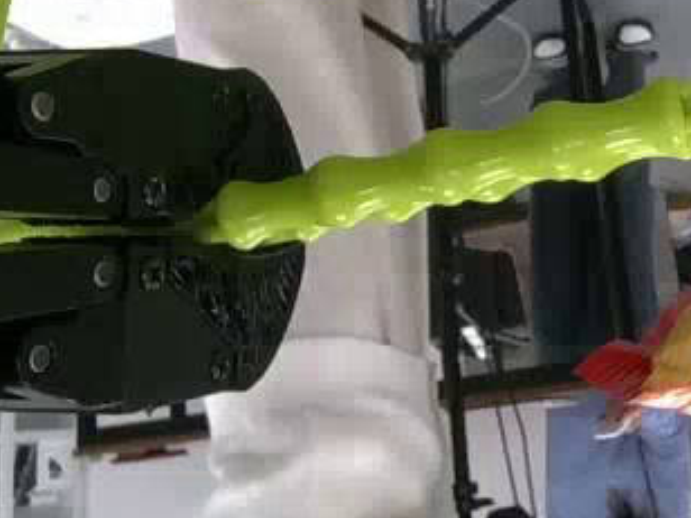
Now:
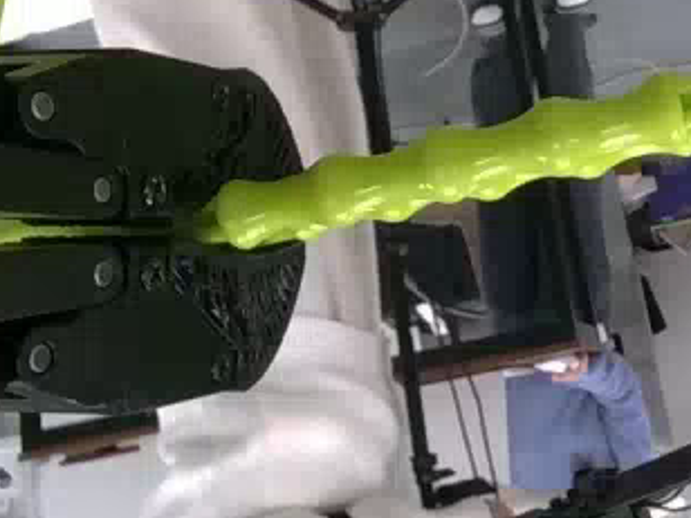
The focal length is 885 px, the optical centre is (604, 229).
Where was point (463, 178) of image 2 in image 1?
moved
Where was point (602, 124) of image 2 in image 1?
moved
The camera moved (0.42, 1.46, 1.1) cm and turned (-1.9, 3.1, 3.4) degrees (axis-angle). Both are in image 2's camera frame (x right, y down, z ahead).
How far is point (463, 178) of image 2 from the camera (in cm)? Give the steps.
Match in image 1: it moved, so can't triangulate
Depth: about 15.5 cm
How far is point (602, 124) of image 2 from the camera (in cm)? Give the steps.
Match in image 1: it moved, so can't triangulate
Depth: about 14.9 cm
